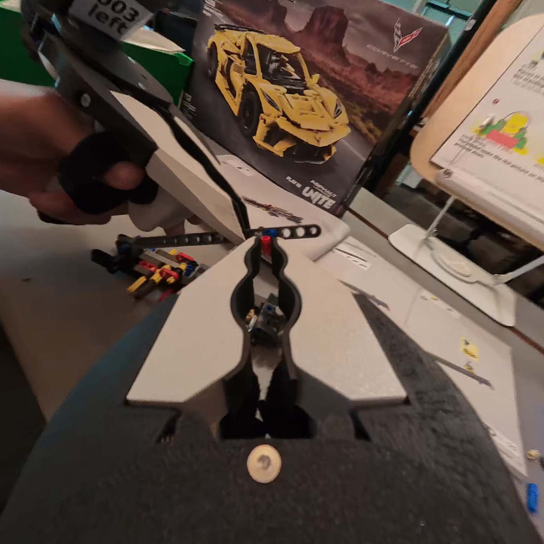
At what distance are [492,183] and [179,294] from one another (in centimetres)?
45.5

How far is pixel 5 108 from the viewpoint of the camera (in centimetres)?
15.1

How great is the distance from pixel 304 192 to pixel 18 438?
43.5 cm

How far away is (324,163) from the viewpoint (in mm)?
436

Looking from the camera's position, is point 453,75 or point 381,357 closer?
point 381,357

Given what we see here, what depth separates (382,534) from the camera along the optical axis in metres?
0.042

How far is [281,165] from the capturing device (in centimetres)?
47.5

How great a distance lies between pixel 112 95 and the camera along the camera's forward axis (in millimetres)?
140

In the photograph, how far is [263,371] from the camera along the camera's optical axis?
8.74 inches

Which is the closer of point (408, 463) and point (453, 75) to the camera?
point (408, 463)

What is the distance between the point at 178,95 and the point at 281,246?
0.556 metres

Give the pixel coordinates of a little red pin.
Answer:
(265, 244)

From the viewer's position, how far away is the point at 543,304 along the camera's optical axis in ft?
6.854

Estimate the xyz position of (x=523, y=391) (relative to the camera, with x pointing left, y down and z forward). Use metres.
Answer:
(-0.287, 0.136, 0.328)

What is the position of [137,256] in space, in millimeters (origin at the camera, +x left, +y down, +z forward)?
(119, -14, 246)

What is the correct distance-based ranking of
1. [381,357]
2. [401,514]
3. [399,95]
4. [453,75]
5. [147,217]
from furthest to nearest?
[453,75] → [399,95] → [147,217] → [381,357] → [401,514]

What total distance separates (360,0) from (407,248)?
0.356 metres

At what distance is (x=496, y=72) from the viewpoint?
38.7 cm
